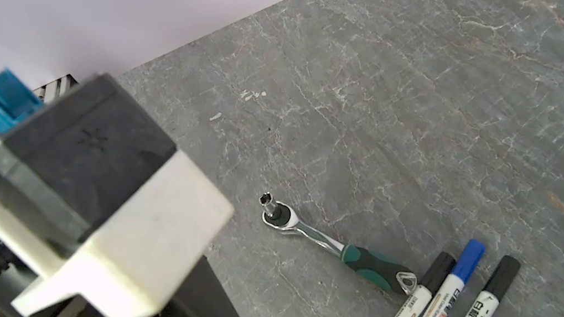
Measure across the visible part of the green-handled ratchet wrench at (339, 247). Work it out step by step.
True size ≈ 15.1 cm
Opposite edges: (261, 206), (415, 288)
Apparent size = √((415 − 261)² + (288 − 206)²) = 174 px
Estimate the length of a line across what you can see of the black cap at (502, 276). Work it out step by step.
True size ≈ 3.3 cm
Opposite edges: (492, 293), (515, 257)
Apparent size = √((515 − 492)² + (293 − 257)²) = 43 px
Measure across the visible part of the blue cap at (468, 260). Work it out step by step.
True size ≈ 3.3 cm
Opposite edges: (459, 277), (479, 241)
Apparent size = √((479 − 459)² + (277 − 241)²) = 41 px
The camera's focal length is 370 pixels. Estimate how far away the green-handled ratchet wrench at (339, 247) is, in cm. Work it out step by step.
Distance from the camera = focal length × true size / apparent size = 370 × 15.1 / 174 = 32.1 cm
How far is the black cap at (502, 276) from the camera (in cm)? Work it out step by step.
Distance from the camera = focal length × true size / apparent size = 370 × 3.3 / 43 = 28.4 cm
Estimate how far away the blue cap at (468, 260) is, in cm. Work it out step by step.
Distance from the camera = focal length × true size / apparent size = 370 × 3.3 / 41 = 29.8 cm
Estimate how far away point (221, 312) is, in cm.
14.7
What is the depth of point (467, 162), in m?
0.360
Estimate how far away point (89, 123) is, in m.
0.081
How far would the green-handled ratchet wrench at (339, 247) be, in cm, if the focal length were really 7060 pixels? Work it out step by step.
Distance from the camera = focal length × true size / apparent size = 7060 × 15.1 / 174 = 612.7 cm
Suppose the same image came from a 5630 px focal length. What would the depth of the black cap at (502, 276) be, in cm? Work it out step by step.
Distance from the camera = focal length × true size / apparent size = 5630 × 3.3 / 43 = 432.1 cm
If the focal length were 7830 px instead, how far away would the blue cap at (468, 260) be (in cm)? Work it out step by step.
Distance from the camera = focal length × true size / apparent size = 7830 × 3.3 / 41 = 630.2 cm
